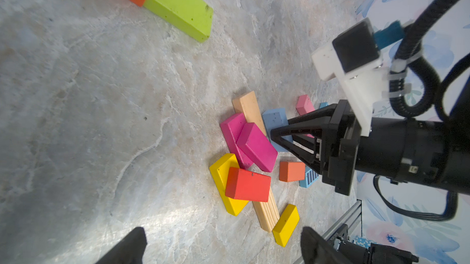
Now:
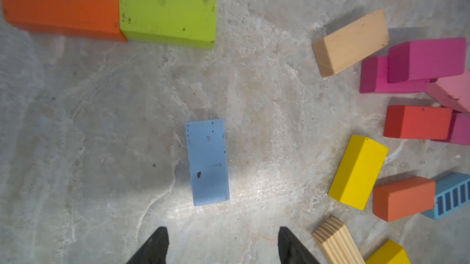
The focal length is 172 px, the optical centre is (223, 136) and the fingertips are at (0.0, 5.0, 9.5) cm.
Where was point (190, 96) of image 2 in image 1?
[183, 70]
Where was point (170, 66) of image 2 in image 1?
[171, 41]
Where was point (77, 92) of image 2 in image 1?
[82, 26]
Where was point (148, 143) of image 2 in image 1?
[144, 96]
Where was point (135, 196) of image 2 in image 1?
[121, 144]
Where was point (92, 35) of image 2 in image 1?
out of view
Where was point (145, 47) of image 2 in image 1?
[154, 18]
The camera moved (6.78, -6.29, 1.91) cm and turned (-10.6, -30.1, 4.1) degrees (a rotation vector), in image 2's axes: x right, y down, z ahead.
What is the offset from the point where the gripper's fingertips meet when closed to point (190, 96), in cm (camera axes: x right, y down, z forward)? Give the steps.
Match in image 1: (183, 70)
Lens distortion: small
Corrected for the turn = (183, 70) rotated by (10.6, 30.1, -4.1) degrees = (270, 29)
Shift in x = 270 - 190 = 80 px
Pixels from centre = 270 - 223 = 47 px
Depth = (focal length × move right - pixels from centre × move ahead) / shift = (172 × 6.78 - 47 × 1.91) / 80 = (1166.16 - 89.77) / 80 = 1076.39 / 80 = 13.5 cm
Right of the camera ≈ -2.6 cm
Down from the camera ≈ -2.9 cm
From the fingertips = (right, down, depth) - fingertips = (-2.6, -2.9, 13.5) - (0.0, 5.0, 9.5) = (-2.6, -7.9, 4.0) cm
Between the fingers? no
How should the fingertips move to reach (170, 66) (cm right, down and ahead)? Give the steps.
Match in image 1: (171, 41)
Lens distortion: small
Corrected for the turn = (171, 41) rotated by (10.6, 30.1, -4.1) degrees = (254, -1)
Shift in x = 254 - 170 = 84 px
Pixels from centre = 254 - 223 = 31 px
Depth = (focal length × move right - pixels from centre × move ahead) / shift = (172 × 6.78 - 31 × 1.91) / 84 = (1166.16 - 59.21) / 84 = 1106.95 / 84 = 13.2 cm
Right of the camera ≈ -4.1 cm
Down from the camera ≈ -5.0 cm
From the fingertips = (right, down, depth) - fingertips = (-4.1, -5.0, 13.2) - (0.0, 5.0, 9.5) = (-4.1, -10.0, 3.7) cm
Between the fingers? no
